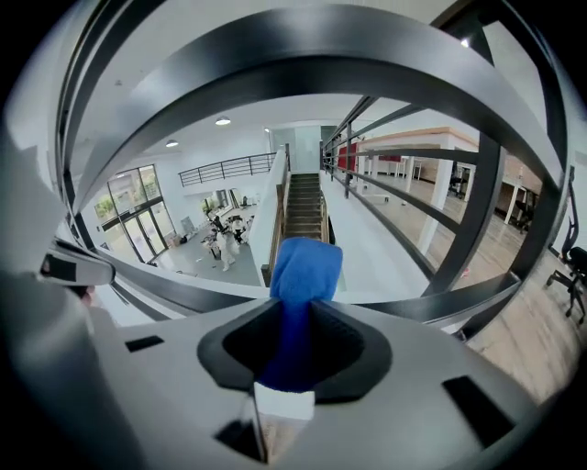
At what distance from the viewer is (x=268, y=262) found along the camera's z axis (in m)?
3.274

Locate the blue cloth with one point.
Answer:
[304, 261]

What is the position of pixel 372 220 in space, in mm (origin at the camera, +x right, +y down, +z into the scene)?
(634, -77, 1042)

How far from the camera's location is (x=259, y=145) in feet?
18.496

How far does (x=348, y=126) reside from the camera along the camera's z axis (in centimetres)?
120.1

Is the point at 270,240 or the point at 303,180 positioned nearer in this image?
the point at 270,240

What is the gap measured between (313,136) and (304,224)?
5077 millimetres

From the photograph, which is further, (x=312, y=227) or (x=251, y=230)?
(x=312, y=227)

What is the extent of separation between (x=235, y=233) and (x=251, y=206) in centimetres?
614.9

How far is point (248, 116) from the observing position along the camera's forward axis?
4679mm

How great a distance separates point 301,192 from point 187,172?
21.234ft

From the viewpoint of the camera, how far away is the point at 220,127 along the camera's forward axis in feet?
16.215

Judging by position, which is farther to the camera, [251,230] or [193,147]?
[193,147]

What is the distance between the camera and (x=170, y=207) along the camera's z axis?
593.8 cm

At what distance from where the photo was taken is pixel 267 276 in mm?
2932

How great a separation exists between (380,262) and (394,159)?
174.9 cm

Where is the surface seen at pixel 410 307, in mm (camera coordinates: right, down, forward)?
(411, 274, 372)

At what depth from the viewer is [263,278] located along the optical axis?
2.952 meters
